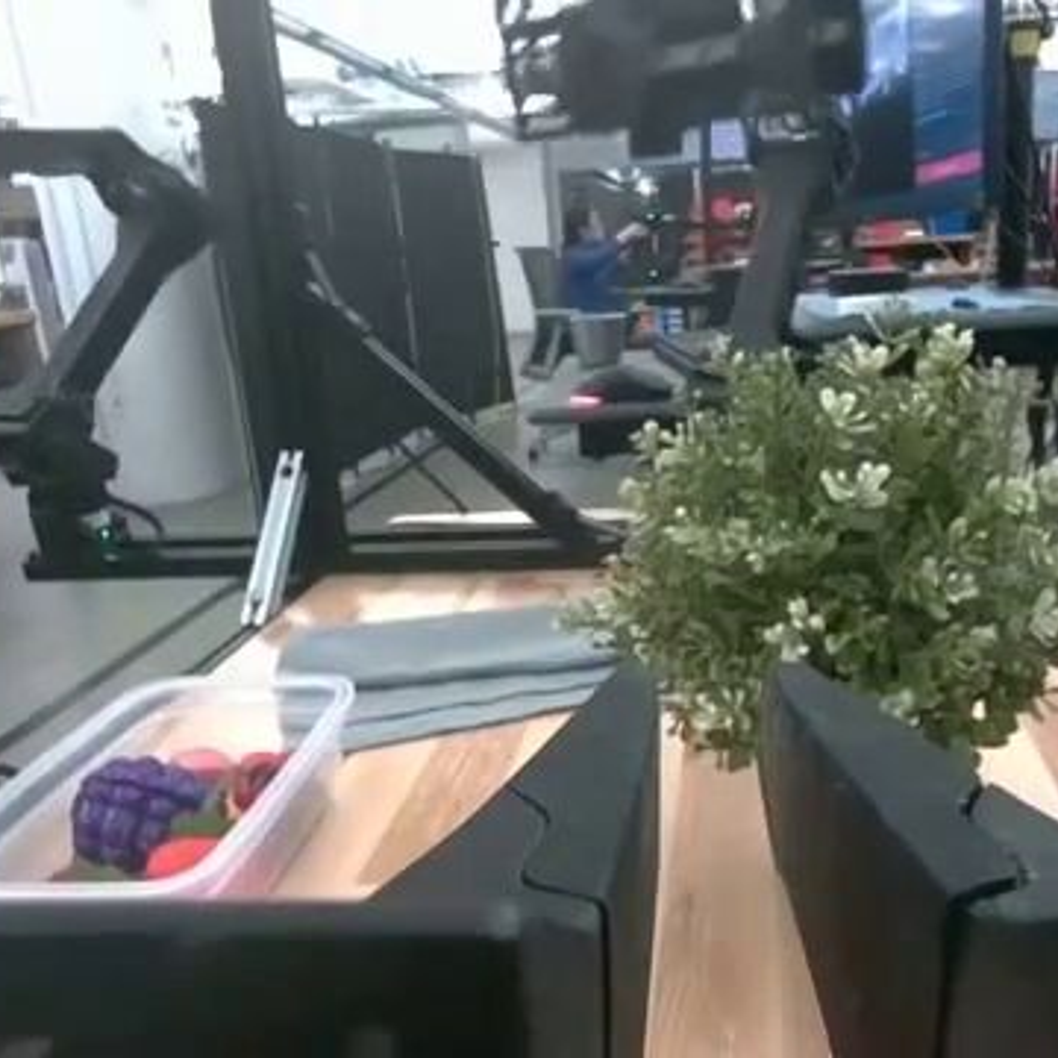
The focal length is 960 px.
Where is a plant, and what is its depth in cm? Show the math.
Location: (847, 545)
Edges: (678, 731), (1028, 382)
Span in the image = √((1028 − 678)² + (731 − 382)²) = 494 px
Real span ≈ 15.9 cm
Distance from the camera = focal length × real span / span in the image = 960 × 15.9 / 494 = 30.9 cm
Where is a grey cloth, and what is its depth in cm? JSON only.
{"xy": [462, 671], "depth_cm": 59.0}
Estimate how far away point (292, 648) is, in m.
0.612
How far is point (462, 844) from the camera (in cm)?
6.6
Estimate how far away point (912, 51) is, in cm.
106.7
